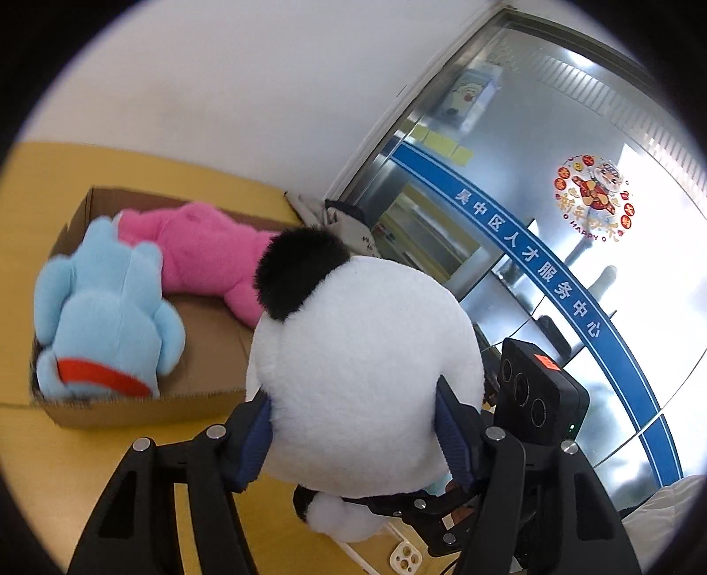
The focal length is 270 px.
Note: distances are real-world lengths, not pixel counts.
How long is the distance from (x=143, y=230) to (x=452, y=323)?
405 mm

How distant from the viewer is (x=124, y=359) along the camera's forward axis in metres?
0.16

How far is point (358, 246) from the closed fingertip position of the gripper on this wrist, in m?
0.74

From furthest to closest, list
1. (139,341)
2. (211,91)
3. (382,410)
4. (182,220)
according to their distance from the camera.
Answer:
(211,91) > (182,220) > (139,341) > (382,410)

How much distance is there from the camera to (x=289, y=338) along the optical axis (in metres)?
0.10

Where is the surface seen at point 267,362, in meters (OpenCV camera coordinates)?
(-0.034, 0.025, 0.106)

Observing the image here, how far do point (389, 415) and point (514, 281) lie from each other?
801 mm

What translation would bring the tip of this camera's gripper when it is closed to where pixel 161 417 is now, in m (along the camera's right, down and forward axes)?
(-0.187, 0.079, 0.074)

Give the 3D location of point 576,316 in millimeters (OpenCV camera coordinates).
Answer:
(646, 42, 589)

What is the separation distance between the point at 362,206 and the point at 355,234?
295mm

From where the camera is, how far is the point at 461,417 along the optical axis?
8.4cm

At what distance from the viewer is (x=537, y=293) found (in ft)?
2.24

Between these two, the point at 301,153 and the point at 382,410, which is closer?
the point at 382,410

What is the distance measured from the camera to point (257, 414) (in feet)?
0.29

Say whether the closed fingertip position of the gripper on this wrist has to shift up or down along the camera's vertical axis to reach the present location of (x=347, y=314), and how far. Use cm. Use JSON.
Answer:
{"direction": "up", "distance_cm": 3.0}

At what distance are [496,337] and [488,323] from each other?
0.174ft

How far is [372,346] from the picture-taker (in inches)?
3.97

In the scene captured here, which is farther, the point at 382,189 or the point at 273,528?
the point at 382,189

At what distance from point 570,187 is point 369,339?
881 millimetres

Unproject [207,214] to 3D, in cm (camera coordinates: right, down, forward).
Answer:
(-19.7, -11.9, 32.5)

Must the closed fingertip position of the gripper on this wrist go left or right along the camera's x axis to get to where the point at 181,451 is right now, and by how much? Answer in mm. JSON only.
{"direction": "left", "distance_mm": 56}

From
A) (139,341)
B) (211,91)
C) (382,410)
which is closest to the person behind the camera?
(382,410)

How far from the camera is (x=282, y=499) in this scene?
23.7 centimetres

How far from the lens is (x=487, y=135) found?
2.398ft

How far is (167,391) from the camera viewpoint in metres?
0.24

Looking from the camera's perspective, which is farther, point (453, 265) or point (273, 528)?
point (453, 265)

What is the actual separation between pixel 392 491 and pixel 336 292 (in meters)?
0.10
